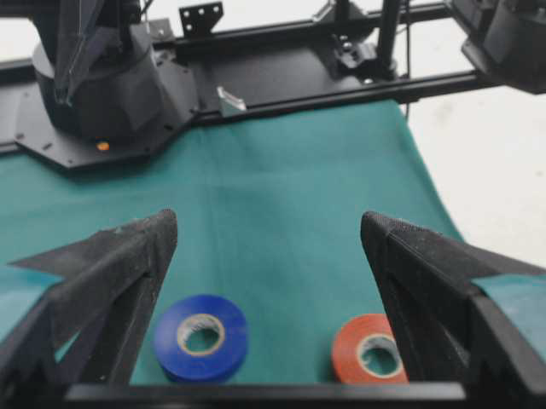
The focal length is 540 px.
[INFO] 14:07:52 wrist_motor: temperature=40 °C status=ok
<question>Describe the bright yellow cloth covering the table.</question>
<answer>The cloth covering the table is not yellow but teal green.</answer>
<question>Let me know the depth of the point at (x=328, y=165).</question>
<answer>59.4 centimeters</answer>
<question>How far apart, point to point, are the point at (x=222, y=232) and the point at (x=328, y=165)?</question>
<answer>14.5 centimeters</answer>
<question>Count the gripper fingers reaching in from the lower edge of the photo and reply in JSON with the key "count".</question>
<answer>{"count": 2}</answer>
<question>Give the depth of the point at (x=215, y=325) relative to the camera.</question>
<answer>44.4 centimeters</answer>
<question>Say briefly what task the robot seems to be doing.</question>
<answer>Picking up rolls of tape</answer>
<question>the point at (x=222, y=232) or the point at (x=380, y=96) nearer to camera</question>
<answer>the point at (x=222, y=232)</answer>
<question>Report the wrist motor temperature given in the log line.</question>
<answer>The log line gives the wrist motor temperature as 40 °C.</answer>
